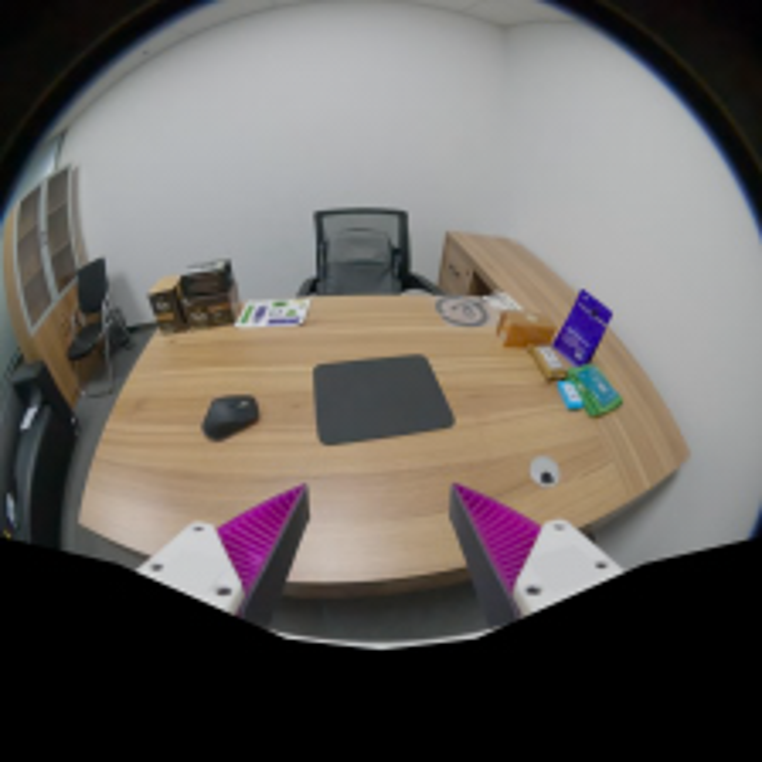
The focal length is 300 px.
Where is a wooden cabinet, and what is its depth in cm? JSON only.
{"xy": [518, 267], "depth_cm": 120.3}
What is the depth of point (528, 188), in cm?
129.8
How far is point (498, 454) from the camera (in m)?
0.507
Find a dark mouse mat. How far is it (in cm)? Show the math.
Position in the image: (379, 399)
Opposite edges: (318, 405), (439, 390)
Size in pixels = √((439 − 318)² + (405 − 390)²) = 122 px
Real size ≈ 24.6 cm
Depth = focal length × real size ÷ size in pixels = 300 × 24.6 ÷ 122 = 60.5 cm
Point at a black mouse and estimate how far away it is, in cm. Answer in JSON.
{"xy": [229, 416], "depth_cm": 48.1}
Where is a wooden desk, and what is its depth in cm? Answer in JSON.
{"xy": [341, 477], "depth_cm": 46.0}
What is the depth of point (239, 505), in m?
0.403
